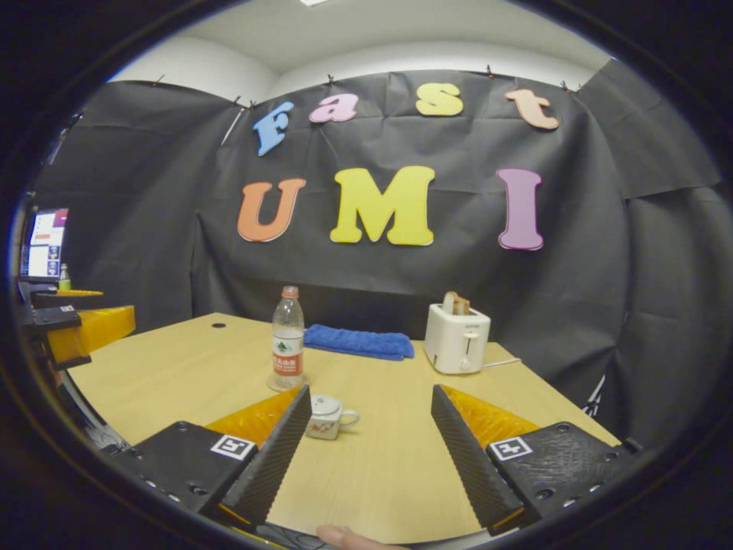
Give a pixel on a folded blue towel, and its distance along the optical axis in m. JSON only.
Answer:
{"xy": [358, 341], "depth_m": 0.795}

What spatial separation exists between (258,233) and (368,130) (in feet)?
2.122

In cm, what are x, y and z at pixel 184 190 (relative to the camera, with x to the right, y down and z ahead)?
(-88.1, -49.5, 92.9)

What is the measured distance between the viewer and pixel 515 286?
0.720 m

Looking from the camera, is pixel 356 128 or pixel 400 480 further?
pixel 356 128

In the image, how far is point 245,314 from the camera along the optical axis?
97.6 centimetres

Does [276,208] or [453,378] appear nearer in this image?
[453,378]

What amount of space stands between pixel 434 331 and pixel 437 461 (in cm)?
44.6

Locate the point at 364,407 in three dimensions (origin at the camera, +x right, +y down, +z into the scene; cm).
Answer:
(-0.4, 28.5, 42.2)

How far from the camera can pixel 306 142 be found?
950 millimetres

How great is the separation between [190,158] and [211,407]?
4.339 ft

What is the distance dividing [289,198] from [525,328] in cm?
103.3

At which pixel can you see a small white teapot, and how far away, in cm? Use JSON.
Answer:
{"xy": [326, 416], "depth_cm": 29.4}

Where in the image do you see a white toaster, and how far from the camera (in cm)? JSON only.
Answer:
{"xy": [457, 336], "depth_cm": 55.4}

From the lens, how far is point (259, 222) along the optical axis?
957mm

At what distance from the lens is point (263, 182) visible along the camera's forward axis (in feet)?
3.183

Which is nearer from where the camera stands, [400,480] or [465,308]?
[400,480]

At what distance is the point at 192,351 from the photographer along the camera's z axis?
560mm

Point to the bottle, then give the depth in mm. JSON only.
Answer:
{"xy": [287, 336], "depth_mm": 427}

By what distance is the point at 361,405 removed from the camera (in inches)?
17.03

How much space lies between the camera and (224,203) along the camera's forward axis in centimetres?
96.3
